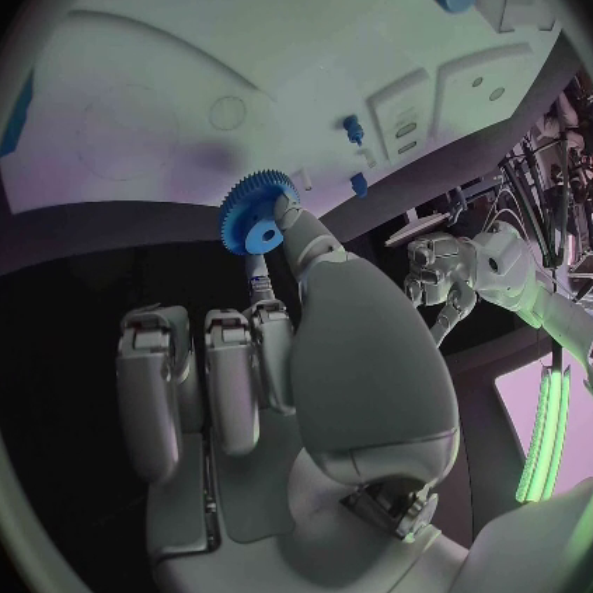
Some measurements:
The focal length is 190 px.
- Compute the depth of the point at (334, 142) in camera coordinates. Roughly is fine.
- 15 centimetres
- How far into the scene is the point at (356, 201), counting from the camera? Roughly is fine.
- 33 centimetres
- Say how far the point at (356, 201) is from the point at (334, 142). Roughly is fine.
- 20 centimetres
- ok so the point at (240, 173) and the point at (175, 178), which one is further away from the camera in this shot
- The point at (240, 173)
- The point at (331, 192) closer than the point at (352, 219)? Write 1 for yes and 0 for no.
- 1
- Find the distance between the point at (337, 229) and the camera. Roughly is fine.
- 48 centimetres
